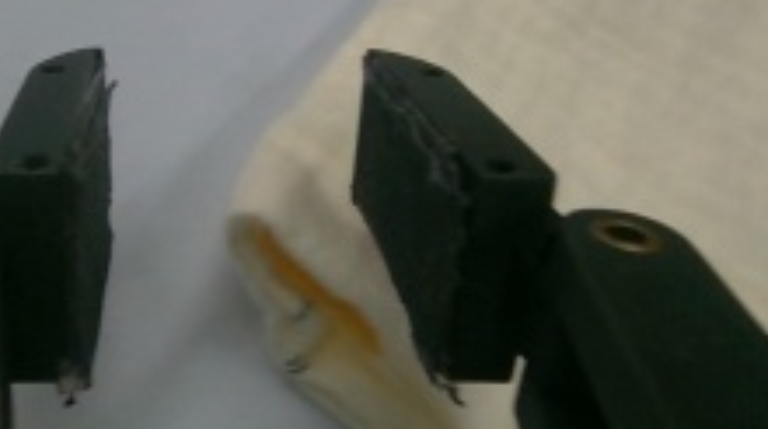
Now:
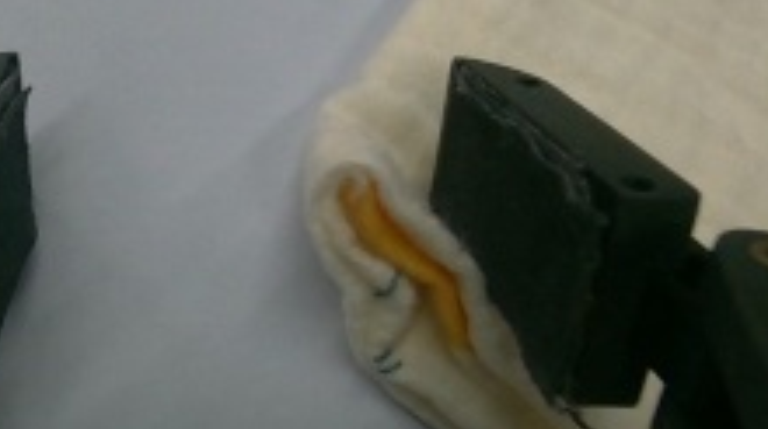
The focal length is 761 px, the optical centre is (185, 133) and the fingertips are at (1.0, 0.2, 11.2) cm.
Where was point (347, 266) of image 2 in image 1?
[265, 294]
